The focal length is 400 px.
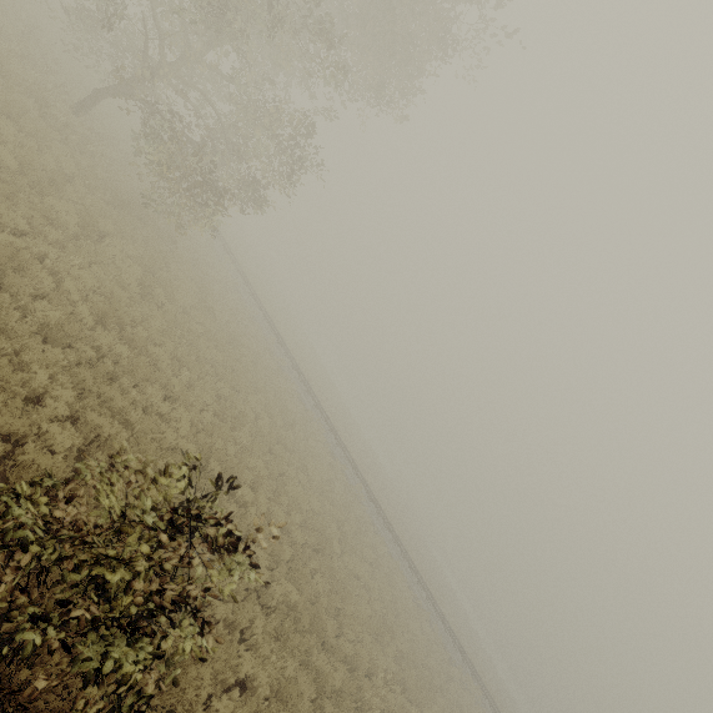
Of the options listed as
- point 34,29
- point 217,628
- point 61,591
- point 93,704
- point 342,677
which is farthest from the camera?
point 34,29

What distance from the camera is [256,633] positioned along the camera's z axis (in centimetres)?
859

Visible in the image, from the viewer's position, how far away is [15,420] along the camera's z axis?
561cm

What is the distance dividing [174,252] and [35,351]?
42.9 ft

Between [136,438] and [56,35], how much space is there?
88.3ft

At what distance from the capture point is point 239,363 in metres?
17.7

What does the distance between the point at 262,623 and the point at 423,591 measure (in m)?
22.5

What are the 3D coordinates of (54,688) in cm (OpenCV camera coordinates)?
(-309, 339, 408)

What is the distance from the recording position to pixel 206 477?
408 inches

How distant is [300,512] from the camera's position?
49.1 feet

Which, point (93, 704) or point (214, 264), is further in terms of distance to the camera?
point (214, 264)

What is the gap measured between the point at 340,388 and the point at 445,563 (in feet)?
111

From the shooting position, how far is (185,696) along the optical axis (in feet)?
18.4

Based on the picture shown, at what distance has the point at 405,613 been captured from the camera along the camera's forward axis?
2032 cm

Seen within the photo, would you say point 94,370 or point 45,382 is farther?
point 94,370

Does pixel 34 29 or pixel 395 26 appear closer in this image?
pixel 395 26

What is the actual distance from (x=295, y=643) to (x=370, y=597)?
949 centimetres

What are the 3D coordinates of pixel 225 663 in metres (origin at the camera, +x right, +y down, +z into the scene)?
(-2.36, 5.51, 7.13)

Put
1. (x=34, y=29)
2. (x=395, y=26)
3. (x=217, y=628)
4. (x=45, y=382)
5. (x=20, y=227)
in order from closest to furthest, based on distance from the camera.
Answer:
1. (x=45, y=382)
2. (x=217, y=628)
3. (x=20, y=227)
4. (x=395, y=26)
5. (x=34, y=29)

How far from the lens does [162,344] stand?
39.4ft

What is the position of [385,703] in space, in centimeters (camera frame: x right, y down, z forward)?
(80, 979, 1115)

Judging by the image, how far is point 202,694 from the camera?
19.7ft
